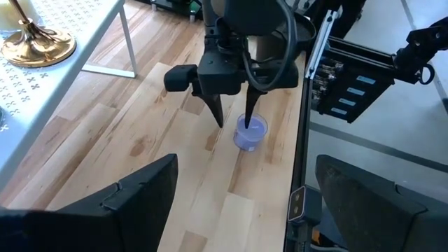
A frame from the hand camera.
the purple cup L/R of the gripper ... Right
remaining stroke from the jaw tips to the purple cup ... 25.0 centimeters
